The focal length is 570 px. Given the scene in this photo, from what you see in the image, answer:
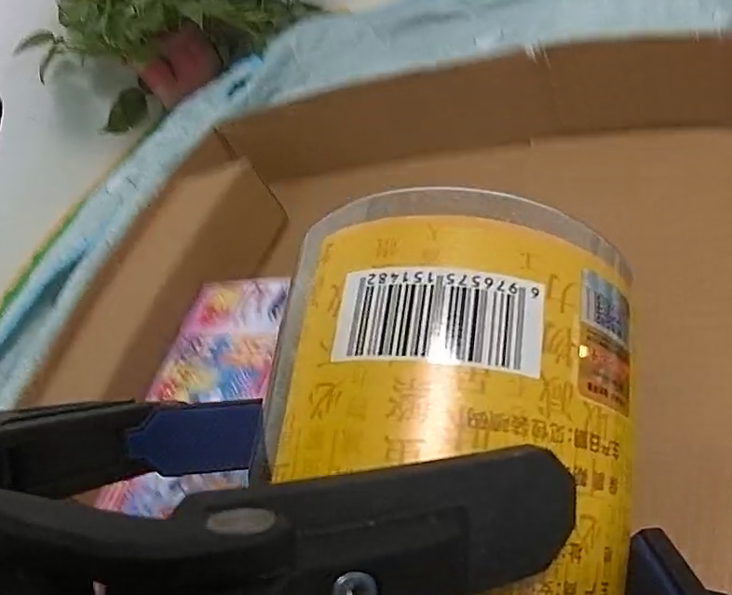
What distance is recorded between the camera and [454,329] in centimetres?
10.0

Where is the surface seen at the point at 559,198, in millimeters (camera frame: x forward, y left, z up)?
(325, -113, 61)

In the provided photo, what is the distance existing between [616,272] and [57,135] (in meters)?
1.019

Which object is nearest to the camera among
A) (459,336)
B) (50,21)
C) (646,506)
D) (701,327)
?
(459,336)

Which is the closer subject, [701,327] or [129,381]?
[701,327]

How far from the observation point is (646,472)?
0.656 feet

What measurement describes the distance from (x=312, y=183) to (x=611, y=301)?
1.283 ft

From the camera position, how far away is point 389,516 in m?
0.066

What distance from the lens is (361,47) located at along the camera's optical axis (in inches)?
29.58

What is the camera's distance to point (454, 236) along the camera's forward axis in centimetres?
10.8

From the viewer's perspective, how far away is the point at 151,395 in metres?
0.322

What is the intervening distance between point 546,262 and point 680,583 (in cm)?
6.5

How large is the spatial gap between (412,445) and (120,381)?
0.273m

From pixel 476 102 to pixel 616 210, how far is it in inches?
5.14

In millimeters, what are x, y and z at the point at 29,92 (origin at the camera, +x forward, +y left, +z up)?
(822, 584, 368)

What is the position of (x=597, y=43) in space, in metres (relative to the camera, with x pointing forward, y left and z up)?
(0.302, -0.133, 0.158)

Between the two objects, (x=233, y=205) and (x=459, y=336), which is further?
(x=233, y=205)

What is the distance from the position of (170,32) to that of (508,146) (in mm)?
695

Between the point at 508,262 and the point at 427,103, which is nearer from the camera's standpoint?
the point at 508,262

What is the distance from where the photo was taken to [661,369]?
0.225 m

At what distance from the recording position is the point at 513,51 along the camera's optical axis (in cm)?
33.3

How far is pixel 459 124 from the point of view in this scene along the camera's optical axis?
0.393 meters

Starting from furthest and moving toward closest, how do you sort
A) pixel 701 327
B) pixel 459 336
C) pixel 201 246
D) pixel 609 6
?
1. pixel 609 6
2. pixel 201 246
3. pixel 701 327
4. pixel 459 336
